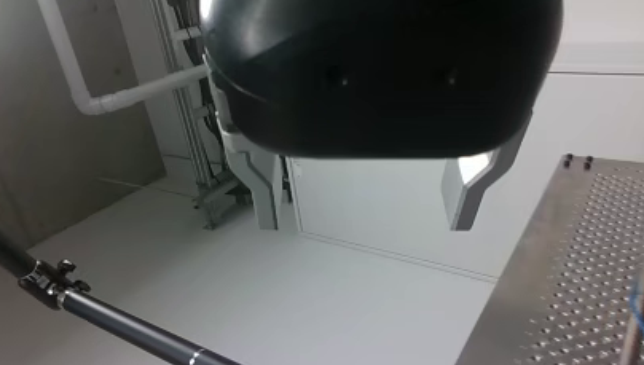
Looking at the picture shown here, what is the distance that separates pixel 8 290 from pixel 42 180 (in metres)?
0.533

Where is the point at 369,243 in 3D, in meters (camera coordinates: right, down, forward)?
(0.174, 0.224, 1.780)

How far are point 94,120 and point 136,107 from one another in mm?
242

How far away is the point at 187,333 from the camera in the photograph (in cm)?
154.2

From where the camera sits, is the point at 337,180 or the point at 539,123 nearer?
the point at 539,123

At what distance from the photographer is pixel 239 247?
1955 mm

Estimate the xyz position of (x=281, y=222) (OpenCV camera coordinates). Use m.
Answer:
(-0.176, 0.173, 2.097)

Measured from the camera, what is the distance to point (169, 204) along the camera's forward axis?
2429 mm

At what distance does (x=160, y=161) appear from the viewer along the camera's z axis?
278.0cm

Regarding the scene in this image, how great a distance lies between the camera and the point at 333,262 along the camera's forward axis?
177.8cm

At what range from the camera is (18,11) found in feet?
6.728

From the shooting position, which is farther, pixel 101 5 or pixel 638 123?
pixel 101 5

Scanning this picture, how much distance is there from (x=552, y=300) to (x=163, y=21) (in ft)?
5.857

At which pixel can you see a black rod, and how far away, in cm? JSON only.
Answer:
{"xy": [120, 327], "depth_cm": 59.6}

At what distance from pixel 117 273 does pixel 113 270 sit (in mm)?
30

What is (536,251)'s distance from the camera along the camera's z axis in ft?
1.914

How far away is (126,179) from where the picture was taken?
8.568 ft

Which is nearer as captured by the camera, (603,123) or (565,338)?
(565,338)
